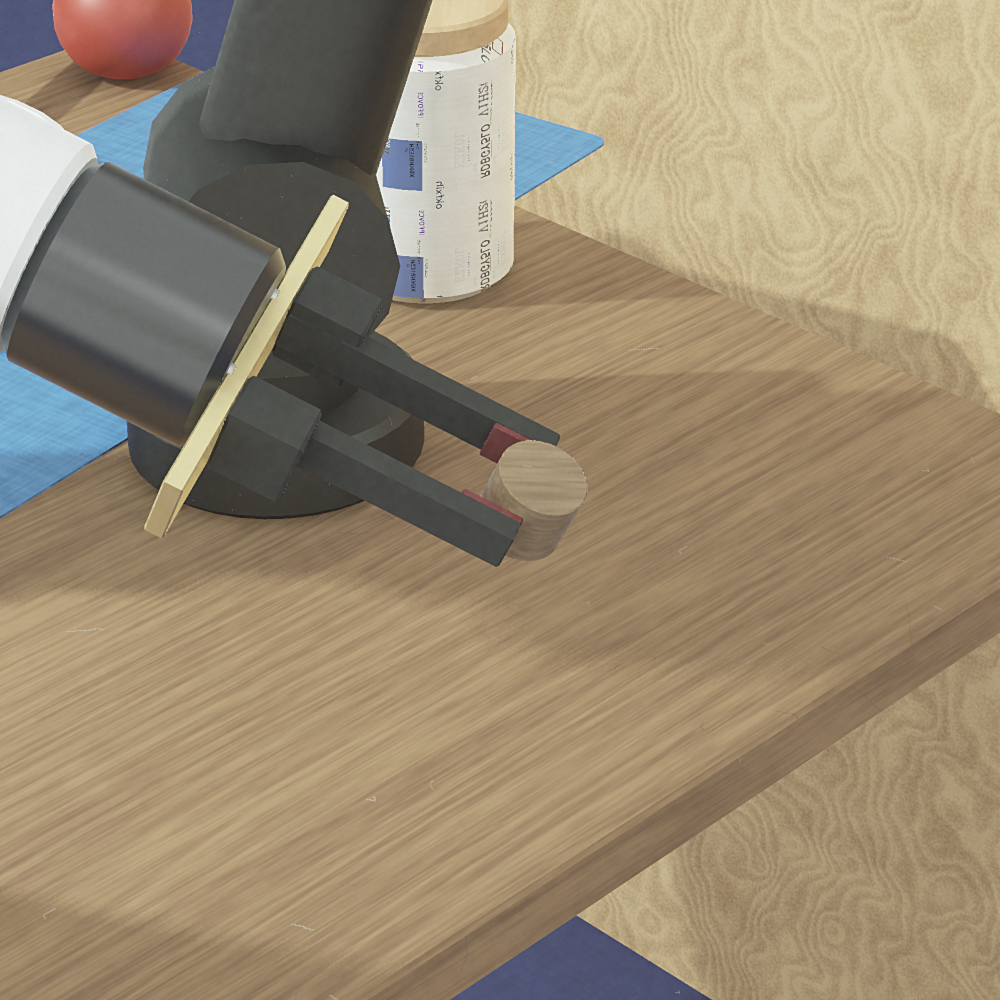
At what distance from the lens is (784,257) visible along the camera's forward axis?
180.6 centimetres

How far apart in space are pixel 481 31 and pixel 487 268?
0.407 ft

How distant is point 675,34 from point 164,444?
2.176 feet

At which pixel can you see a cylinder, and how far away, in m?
[537, 495], 0.812 m

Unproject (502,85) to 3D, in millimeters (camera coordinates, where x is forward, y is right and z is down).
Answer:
(1384, 1, -199)

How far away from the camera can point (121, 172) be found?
810 mm

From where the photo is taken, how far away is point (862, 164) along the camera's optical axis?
5.679 ft

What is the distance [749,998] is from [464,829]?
3.569 ft

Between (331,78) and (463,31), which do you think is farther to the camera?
(463,31)

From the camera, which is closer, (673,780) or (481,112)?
(673,780)

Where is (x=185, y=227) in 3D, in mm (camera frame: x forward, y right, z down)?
(801, -87, -76)

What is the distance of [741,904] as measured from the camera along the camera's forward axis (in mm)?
2079

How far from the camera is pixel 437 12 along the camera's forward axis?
4.484 feet

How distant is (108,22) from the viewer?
161.9 cm

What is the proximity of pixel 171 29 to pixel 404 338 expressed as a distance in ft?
1.09

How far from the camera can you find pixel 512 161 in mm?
1418

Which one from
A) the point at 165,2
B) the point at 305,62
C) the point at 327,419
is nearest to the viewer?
the point at 305,62

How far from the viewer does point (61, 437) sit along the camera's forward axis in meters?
1.31
